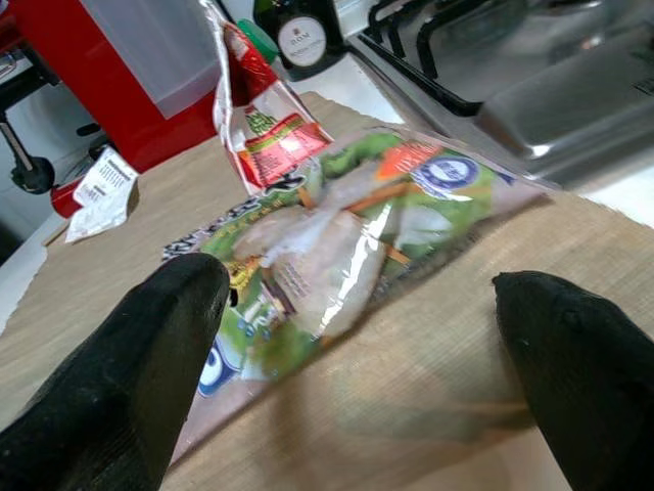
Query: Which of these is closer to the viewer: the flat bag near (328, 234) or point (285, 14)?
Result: flat bag near (328, 234)
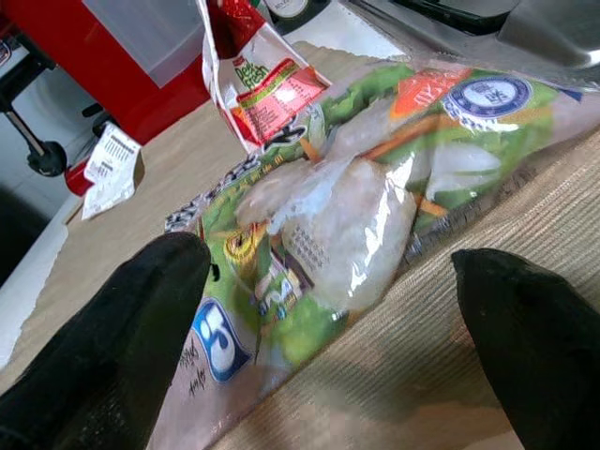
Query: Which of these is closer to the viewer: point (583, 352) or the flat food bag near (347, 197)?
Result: point (583, 352)
